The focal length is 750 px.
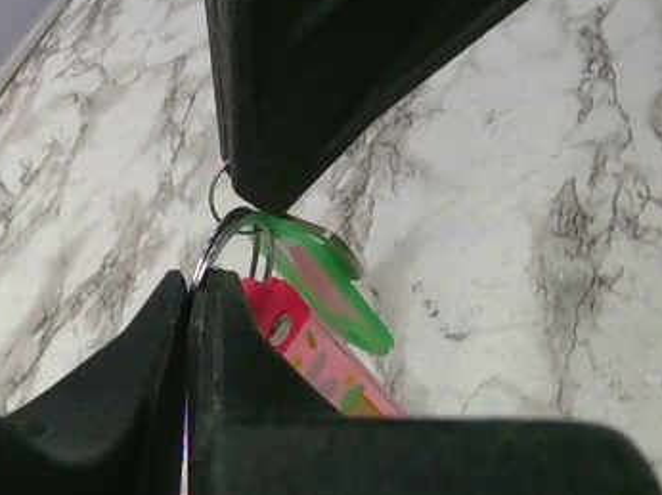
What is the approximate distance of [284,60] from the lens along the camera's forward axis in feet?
0.42

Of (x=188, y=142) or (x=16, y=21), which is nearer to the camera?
(x=188, y=142)

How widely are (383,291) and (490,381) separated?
0.07m

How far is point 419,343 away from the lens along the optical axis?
0.38 metres

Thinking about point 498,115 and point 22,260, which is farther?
point 22,260

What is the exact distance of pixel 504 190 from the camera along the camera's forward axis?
1.385 feet

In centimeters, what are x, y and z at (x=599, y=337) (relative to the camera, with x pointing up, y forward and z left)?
(-4.0, 35.7, -11.9)

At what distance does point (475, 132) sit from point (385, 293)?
0.12 m

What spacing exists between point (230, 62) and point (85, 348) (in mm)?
352

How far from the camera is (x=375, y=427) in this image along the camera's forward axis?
1.37 inches

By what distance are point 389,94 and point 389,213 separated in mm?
300

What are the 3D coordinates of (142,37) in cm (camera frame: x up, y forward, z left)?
(18.6, 64.0, 16.6)

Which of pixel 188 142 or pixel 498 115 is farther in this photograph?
pixel 188 142

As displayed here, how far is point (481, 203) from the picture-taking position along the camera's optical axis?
42.1cm

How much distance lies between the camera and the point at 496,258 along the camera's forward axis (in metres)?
0.40

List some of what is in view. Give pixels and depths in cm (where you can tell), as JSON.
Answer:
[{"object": "pink key", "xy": [318, 354], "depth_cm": 16.9}, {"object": "keyring", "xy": [226, 234]}, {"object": "green key", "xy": [318, 281], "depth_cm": 16.9}]

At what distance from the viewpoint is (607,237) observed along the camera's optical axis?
386mm

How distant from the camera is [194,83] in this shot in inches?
22.56
